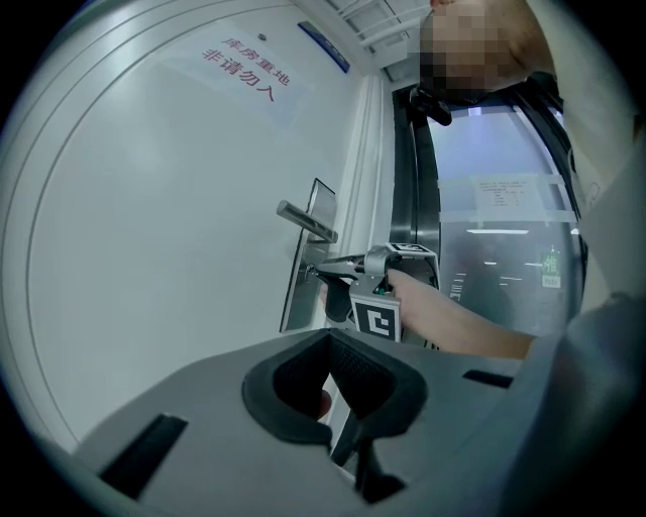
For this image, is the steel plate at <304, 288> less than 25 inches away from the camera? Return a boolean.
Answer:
true
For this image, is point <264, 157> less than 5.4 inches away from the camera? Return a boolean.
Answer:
false
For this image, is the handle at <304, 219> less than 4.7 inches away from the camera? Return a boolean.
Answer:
false
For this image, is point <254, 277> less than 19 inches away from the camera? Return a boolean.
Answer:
true
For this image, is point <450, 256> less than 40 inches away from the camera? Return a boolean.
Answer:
true
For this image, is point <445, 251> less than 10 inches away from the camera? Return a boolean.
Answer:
false
